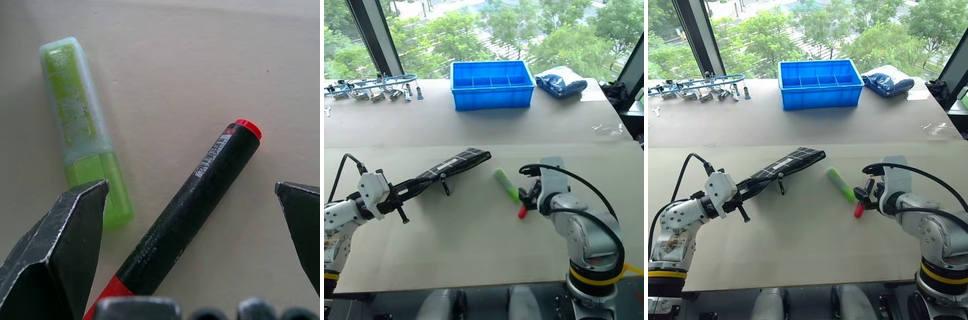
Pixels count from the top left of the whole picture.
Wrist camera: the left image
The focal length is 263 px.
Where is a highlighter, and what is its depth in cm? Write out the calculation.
Location: (86, 130)
Edge pixels: (61, 141), (107, 127)
Apparent size = sqrt((107 - 61)^2 + (141 - 127)^2) = 48 px
Real size ≈ 2.4 cm
Depth = focal length * real size / apparent size = 263 * 2.4 / 48 = 13.1 cm
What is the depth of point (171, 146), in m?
0.145
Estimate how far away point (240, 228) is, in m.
0.131
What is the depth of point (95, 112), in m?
0.141
